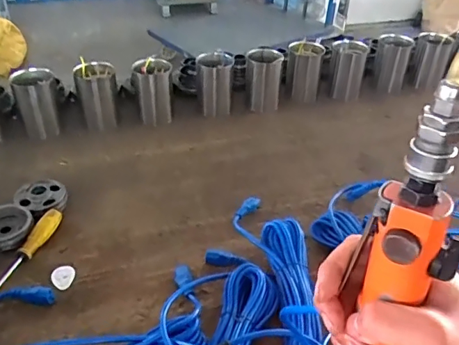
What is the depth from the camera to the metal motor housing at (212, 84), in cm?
116.0
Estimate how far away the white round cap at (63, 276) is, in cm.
72.8
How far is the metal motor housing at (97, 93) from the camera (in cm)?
108.3
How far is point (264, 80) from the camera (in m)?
1.135
